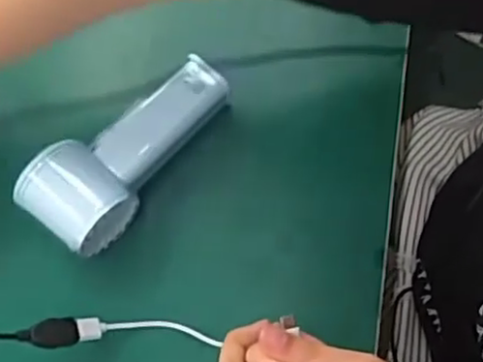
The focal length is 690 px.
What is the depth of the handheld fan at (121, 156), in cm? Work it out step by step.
Endpoints: (196, 55), (48, 231)
Physical span ~ 15.2 cm
Span in the image = sqrt((196 - 48)**2 + (231 - 55)**2) = 230 px
Distance = focal length * physical span / span in the image = 690 * 15.2 / 230 = 45.6 cm
